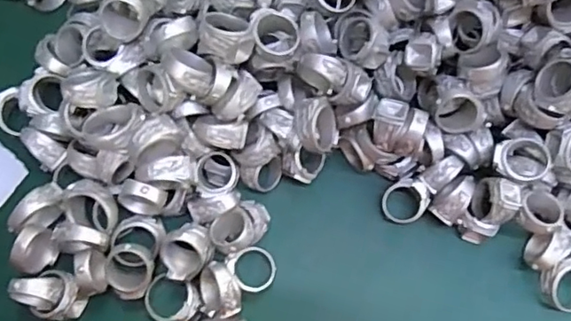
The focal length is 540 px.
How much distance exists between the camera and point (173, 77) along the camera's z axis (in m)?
0.254

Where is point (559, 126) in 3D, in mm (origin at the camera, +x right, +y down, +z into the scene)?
(139, -17, 276)

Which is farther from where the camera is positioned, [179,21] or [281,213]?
[281,213]

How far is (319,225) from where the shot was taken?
0.967ft

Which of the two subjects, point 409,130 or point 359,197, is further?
point 359,197

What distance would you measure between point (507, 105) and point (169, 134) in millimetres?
178

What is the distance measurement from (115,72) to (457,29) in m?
0.180

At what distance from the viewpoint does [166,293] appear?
0.948 ft

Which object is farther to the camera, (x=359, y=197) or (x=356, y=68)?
(x=359, y=197)

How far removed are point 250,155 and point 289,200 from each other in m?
0.039

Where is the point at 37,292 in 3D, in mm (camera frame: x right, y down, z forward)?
(-119, 63, 260)

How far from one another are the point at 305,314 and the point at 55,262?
0.438ft

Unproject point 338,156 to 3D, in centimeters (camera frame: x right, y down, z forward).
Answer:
(2.9, -0.2, 30.4)

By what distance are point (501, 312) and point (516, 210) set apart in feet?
0.182

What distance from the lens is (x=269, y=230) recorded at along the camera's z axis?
292 mm

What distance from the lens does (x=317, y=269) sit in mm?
289

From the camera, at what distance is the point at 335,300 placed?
285 mm

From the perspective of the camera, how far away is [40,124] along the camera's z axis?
0.940 feet

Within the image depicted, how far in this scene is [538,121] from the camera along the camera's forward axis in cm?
27.9

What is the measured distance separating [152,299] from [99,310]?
0.090 ft

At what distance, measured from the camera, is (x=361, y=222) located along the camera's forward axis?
29.5 centimetres
